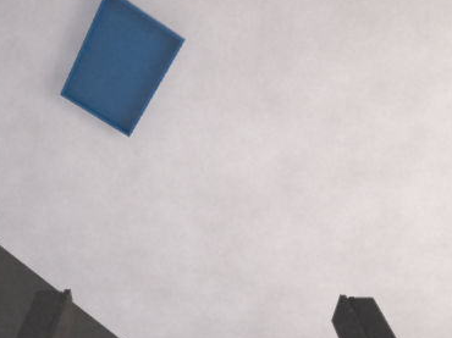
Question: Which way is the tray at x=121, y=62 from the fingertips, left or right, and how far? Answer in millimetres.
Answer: Estimate: 64 millimetres to the left.

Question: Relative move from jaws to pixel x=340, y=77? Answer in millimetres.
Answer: Estimate: 129 millimetres to the right, 20 millimetres up and 242 millimetres forward.

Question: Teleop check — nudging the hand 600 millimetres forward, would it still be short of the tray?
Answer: No

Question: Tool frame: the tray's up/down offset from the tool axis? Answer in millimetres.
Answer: It's 28 millimetres up.

